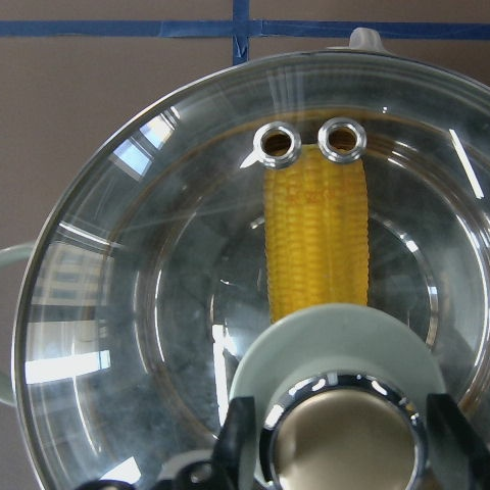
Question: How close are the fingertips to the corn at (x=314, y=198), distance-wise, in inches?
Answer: 3.8

